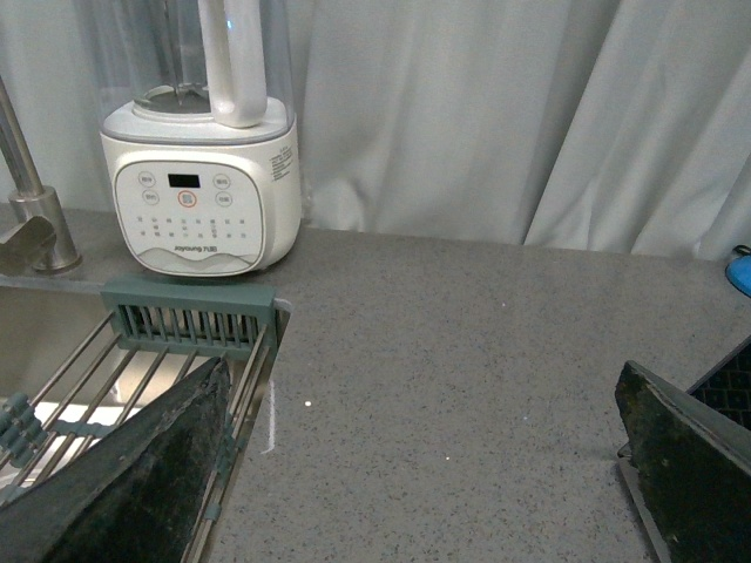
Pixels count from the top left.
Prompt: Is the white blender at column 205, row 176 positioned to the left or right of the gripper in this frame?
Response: left

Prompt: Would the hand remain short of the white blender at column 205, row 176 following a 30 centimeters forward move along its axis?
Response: yes

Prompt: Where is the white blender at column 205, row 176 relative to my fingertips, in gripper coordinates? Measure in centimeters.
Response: 17.6 left, 6.7 down, 37.4 forward

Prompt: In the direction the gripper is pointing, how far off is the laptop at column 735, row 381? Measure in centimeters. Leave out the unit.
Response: 13.8

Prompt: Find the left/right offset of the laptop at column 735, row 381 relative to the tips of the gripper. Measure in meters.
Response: 0.210 right

